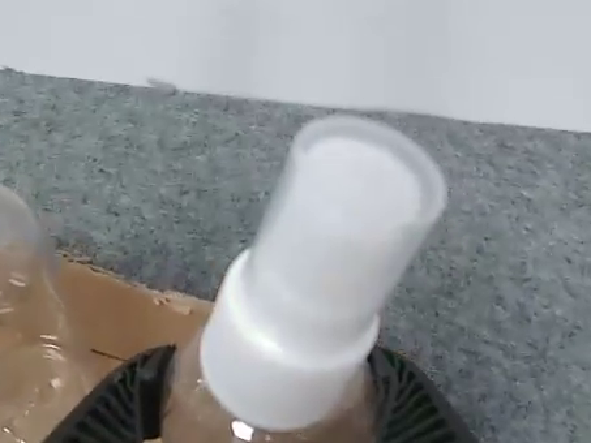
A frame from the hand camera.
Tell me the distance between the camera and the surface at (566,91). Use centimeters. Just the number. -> 39.3
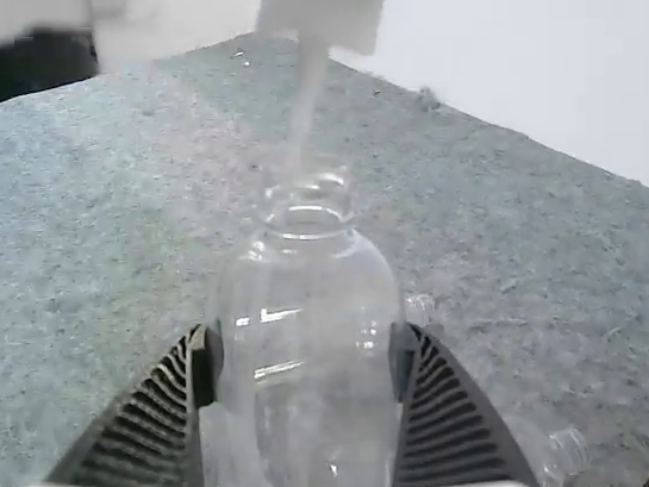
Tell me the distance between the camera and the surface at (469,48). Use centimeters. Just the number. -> 56.9
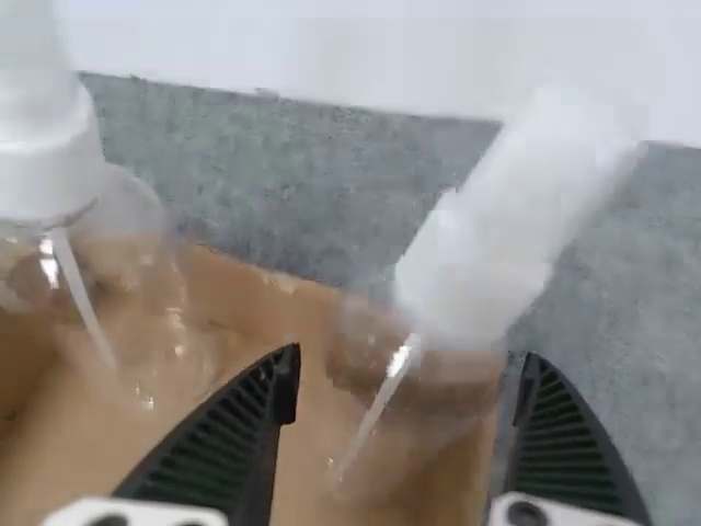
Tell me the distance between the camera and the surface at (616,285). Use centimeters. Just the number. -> 34.6
